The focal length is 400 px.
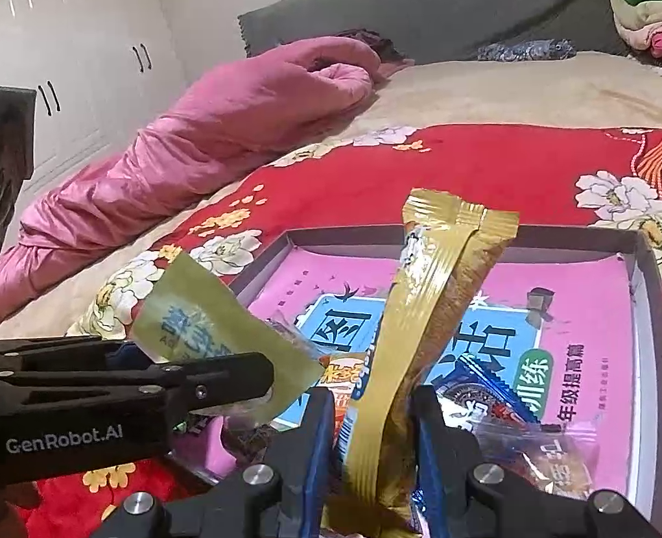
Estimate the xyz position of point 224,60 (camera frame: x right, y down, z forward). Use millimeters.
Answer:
(-779, -1463, 2453)

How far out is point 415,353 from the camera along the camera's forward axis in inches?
3.87

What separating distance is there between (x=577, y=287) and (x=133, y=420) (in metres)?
0.246

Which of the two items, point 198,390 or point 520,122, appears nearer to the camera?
point 198,390

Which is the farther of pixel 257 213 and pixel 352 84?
pixel 352 84

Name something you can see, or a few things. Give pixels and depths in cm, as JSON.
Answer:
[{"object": "long gold Alpenliebe packet", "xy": [419, 361], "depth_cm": 9.9}]

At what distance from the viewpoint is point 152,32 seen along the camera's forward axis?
7.674 feet

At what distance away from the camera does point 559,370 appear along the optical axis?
0.179 metres

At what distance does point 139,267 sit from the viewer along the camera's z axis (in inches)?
17.55

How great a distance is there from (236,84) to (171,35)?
2.442 m

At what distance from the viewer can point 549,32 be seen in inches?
54.69

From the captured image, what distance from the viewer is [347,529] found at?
9.9cm

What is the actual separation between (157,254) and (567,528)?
0.498 metres

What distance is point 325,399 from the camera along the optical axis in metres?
0.109

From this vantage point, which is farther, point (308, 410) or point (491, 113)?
point (491, 113)

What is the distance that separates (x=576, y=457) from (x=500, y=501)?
7.5 centimetres

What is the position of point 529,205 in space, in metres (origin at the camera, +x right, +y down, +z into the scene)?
(0.183, -0.062, 0.336)

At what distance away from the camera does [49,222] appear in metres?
0.683
